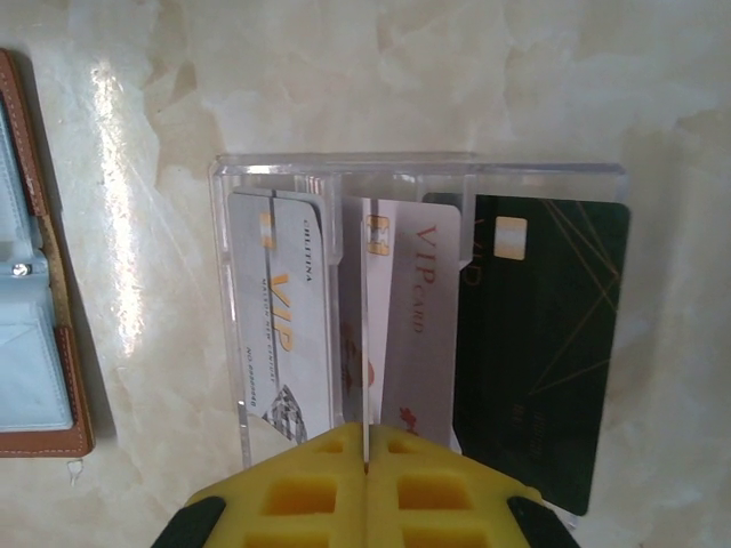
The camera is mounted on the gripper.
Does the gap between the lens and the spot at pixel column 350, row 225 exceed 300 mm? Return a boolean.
False

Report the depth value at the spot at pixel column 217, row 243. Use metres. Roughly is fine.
0.17 m

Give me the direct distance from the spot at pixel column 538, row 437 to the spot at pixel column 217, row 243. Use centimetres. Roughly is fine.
13 cm

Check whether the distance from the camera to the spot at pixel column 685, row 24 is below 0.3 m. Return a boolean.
True

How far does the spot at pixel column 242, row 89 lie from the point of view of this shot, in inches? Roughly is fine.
6 in

